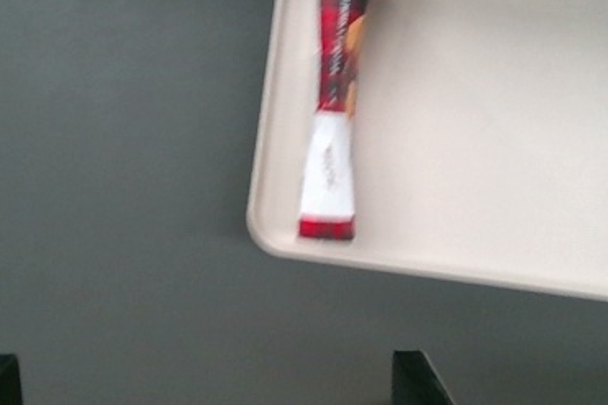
Query: Up or down, and how much, to bring the fingers in line with the tray at (x=538, y=128) in the wrist camera picture (cm)? Reply in plain English.
Result: Approximately 1.3 cm up.
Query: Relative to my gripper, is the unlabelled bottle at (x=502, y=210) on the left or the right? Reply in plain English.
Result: This image doesn't seem to have an unlabelled bottle in it.
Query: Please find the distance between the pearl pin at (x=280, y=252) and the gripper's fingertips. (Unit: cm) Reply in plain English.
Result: I don't see the pearl pin anywhere in the frame.
